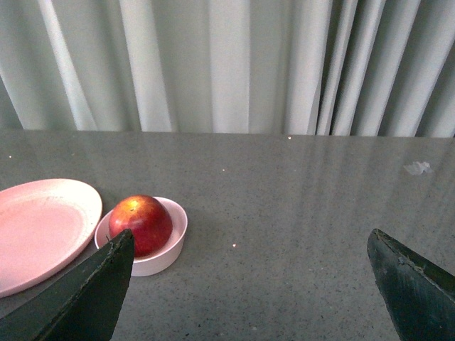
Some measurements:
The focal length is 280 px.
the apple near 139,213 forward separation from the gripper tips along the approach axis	19.6cm.
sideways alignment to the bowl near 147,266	Left 10.6cm.
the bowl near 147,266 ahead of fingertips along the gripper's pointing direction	16.5cm.
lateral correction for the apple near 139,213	Left.
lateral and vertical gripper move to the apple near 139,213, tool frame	Left 11.5cm; down 14.3cm.
